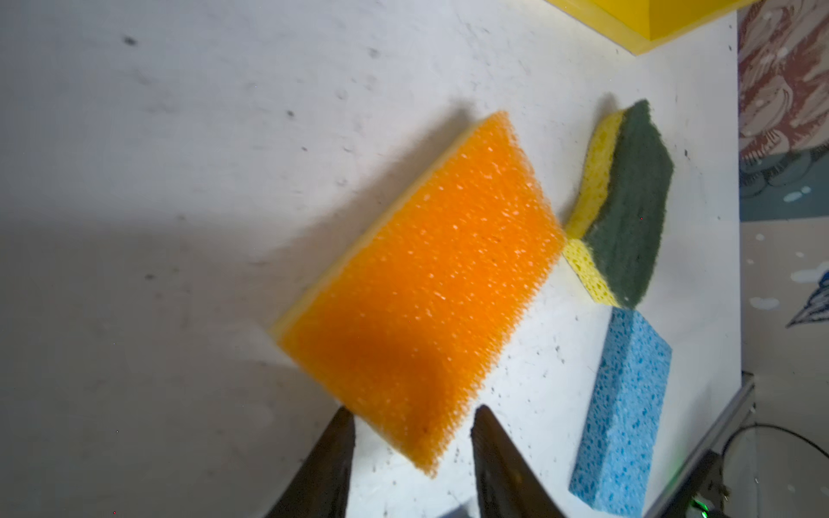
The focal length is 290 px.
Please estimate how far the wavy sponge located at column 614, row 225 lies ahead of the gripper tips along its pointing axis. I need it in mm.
91

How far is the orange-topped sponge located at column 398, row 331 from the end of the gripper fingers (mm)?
27

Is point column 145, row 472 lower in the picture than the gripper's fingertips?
yes

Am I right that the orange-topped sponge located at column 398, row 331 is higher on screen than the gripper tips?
yes

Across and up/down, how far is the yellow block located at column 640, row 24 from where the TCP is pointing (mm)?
right: 160; up: 130

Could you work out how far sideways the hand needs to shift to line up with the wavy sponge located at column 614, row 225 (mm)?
right: 114

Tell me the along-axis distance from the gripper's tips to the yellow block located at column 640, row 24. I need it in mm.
186

